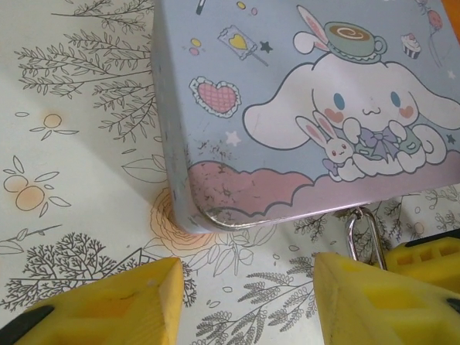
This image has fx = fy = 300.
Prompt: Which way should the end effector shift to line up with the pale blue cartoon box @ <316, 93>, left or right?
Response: right

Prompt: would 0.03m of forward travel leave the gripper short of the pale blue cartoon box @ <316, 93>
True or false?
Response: true

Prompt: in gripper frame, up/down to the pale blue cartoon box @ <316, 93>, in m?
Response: up 0.04

